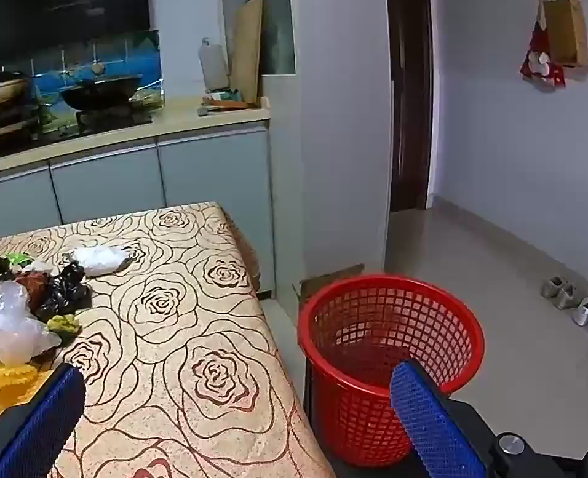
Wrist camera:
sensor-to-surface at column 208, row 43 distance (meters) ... 1.54
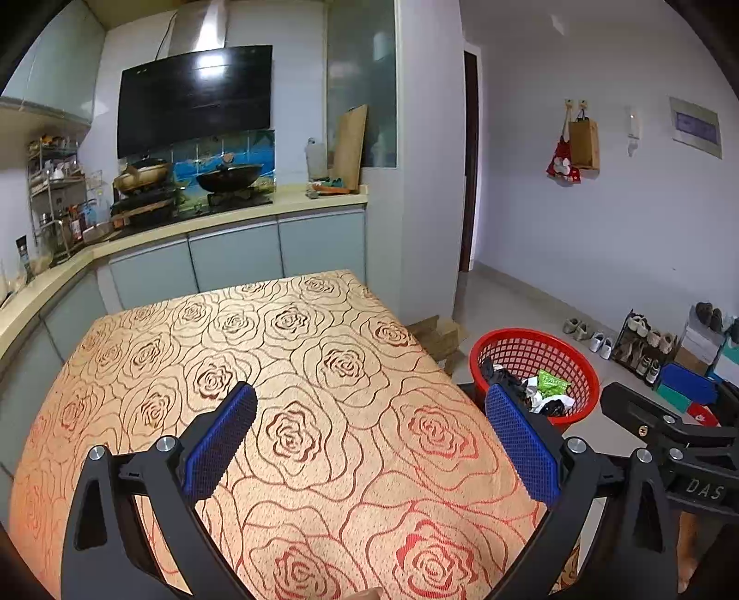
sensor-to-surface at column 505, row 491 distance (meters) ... 0.19
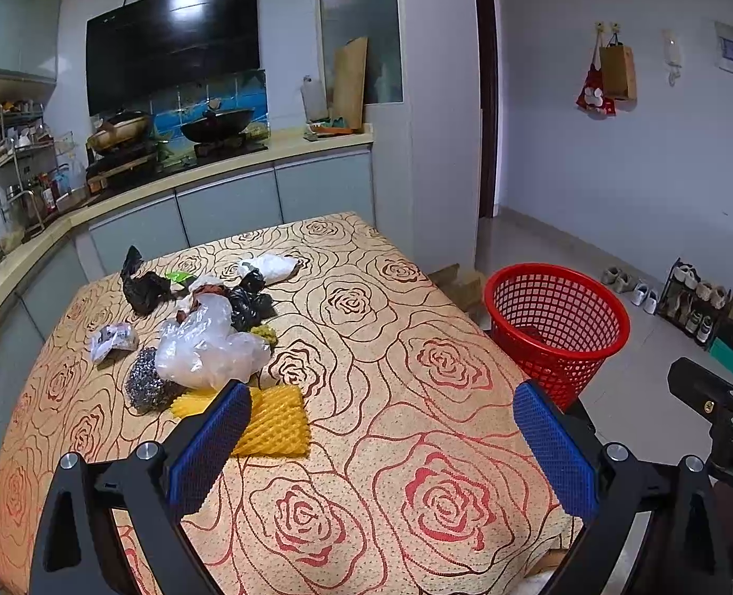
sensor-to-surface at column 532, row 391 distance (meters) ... 0.09
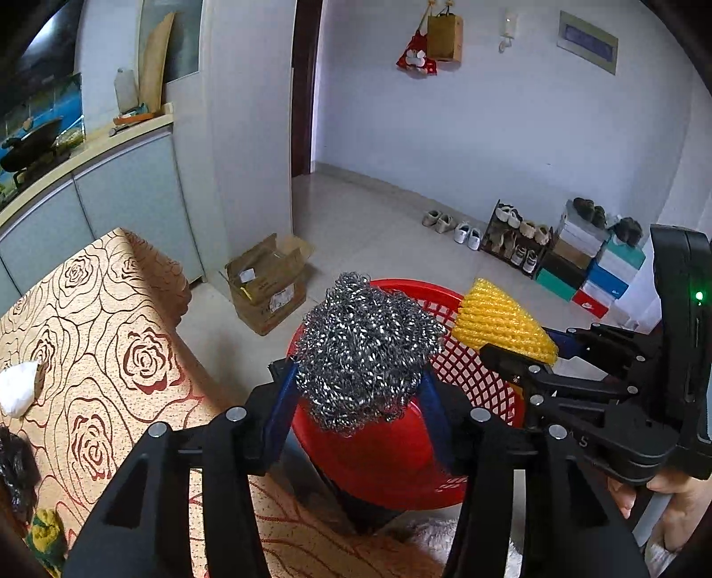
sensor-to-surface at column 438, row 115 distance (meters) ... 1.39
